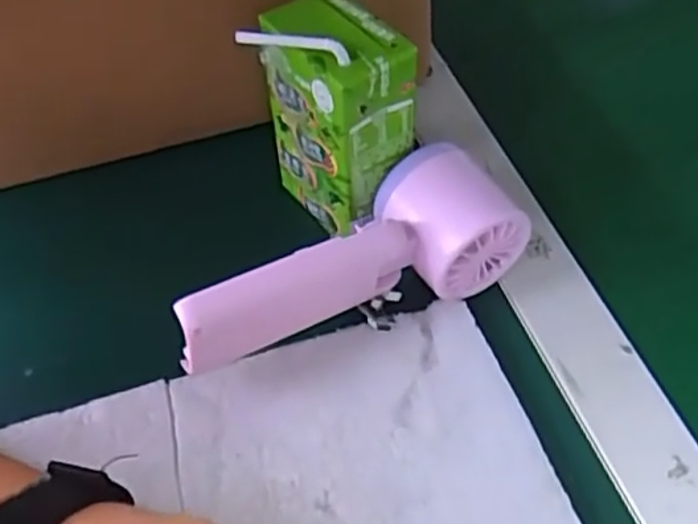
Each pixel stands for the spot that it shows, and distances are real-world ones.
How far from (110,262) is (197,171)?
73 mm

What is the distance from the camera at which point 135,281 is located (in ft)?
1.31

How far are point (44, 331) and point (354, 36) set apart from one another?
204mm

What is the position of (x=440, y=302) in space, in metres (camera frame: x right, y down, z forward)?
(0.043, 0.019, 0.365)

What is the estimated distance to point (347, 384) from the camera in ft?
1.11

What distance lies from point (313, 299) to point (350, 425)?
0.06 m

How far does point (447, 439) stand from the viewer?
318 mm

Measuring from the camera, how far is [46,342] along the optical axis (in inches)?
14.77

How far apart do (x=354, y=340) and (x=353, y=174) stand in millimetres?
76

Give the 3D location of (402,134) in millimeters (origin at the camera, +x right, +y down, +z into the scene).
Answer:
(25, -58, 357)

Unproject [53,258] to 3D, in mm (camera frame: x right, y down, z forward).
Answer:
(-155, -2, 409)

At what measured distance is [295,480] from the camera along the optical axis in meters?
0.31

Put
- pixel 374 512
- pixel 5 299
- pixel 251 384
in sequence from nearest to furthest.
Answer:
pixel 374 512
pixel 251 384
pixel 5 299

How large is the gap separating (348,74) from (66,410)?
0.617 feet

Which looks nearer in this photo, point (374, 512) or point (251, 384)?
point (374, 512)

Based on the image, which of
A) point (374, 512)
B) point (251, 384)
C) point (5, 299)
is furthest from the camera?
point (5, 299)

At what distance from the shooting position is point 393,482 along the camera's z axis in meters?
0.31

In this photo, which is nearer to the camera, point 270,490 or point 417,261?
point 270,490

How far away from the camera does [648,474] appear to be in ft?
1.06

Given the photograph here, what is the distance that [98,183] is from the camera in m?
0.44

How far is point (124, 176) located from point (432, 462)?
24.4 cm

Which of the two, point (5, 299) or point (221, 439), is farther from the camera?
point (5, 299)

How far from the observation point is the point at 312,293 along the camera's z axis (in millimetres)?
326
